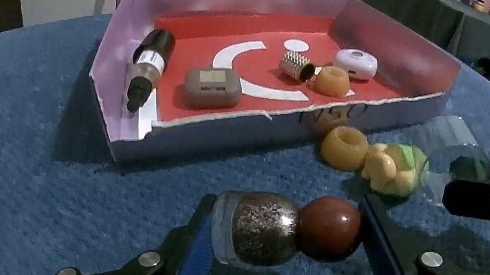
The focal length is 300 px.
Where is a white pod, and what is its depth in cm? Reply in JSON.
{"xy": [357, 62], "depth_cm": 31.9}
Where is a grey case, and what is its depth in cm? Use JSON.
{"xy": [211, 87], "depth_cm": 23.4}
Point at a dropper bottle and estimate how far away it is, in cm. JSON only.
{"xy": [150, 66], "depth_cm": 23.9}
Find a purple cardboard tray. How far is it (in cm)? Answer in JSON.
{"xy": [243, 130], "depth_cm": 19.1}
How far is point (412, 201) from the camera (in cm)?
20.0
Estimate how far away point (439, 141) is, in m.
0.135
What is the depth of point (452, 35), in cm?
104.7
